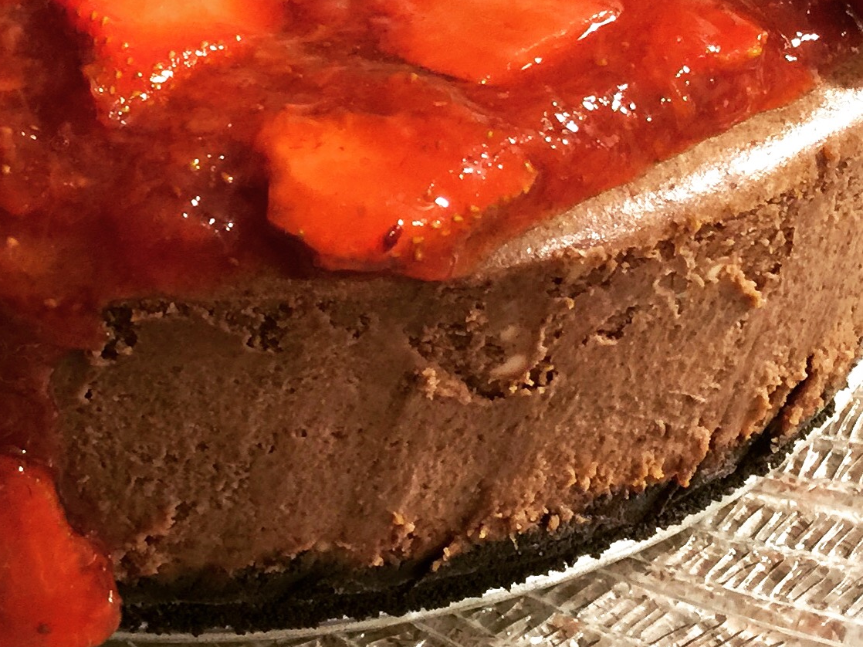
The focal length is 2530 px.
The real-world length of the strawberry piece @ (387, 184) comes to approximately 3.4 cm.
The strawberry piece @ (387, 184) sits 32.8 cm from the camera.
